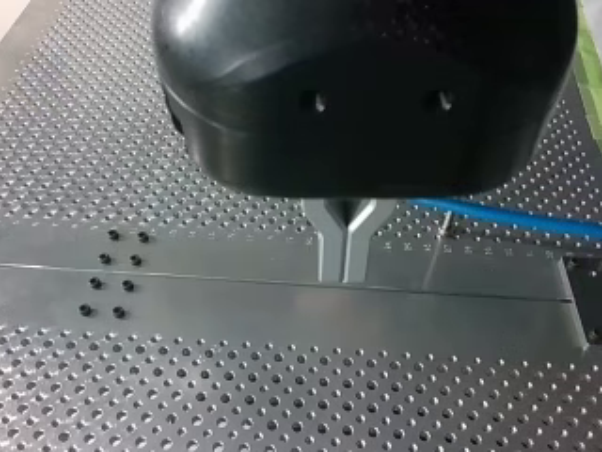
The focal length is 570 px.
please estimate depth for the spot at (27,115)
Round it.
Estimated at 0.70 metres.

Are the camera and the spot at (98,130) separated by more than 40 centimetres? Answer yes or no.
yes

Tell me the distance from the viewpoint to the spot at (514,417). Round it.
Somewhere near 0.46 metres.

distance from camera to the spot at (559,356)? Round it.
I'd estimate 0.50 metres.

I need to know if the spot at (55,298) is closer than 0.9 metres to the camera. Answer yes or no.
yes

